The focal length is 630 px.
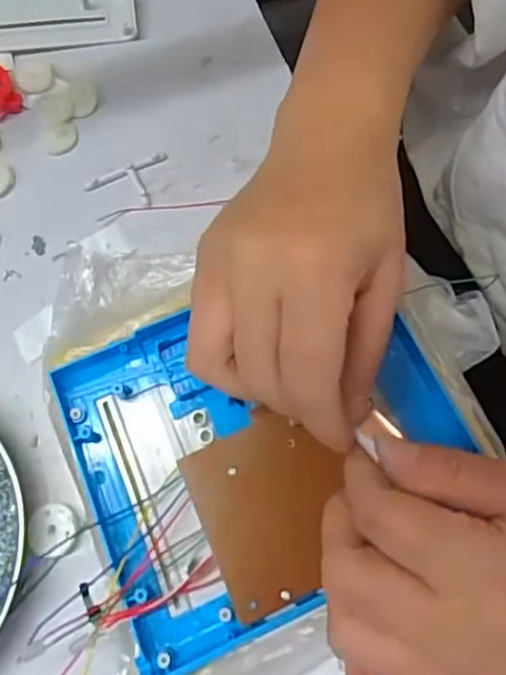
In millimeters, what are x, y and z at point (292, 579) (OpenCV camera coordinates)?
(15, 96, 289)

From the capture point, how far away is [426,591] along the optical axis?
237mm

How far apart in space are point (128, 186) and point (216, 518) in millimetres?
189

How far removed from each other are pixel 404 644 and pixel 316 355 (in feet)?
0.33

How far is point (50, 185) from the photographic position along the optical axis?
36.5 cm

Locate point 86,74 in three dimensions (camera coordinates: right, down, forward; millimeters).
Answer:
(-109, -172, 382)

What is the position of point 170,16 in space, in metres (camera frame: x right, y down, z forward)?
(-0.055, -0.218, 0.396)

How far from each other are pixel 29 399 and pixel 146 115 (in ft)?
0.60

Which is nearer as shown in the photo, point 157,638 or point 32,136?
point 157,638

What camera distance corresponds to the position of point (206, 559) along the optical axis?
0.950 feet

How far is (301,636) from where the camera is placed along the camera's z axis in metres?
0.28

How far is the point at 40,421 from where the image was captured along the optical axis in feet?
1.10

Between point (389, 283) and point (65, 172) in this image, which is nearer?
point (389, 283)

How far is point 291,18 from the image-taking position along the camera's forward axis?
1002 mm

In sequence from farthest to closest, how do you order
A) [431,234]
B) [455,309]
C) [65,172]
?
[431,234]
[65,172]
[455,309]

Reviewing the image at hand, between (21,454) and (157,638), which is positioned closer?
(157,638)

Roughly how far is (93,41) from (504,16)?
0.25 metres

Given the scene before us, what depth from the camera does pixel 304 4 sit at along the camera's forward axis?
3.271 feet

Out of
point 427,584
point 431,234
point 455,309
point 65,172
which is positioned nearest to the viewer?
point 427,584

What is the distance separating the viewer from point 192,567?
29.1cm

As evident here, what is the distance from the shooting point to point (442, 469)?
24.6 cm

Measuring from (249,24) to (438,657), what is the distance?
35.6cm

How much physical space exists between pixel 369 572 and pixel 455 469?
47 millimetres
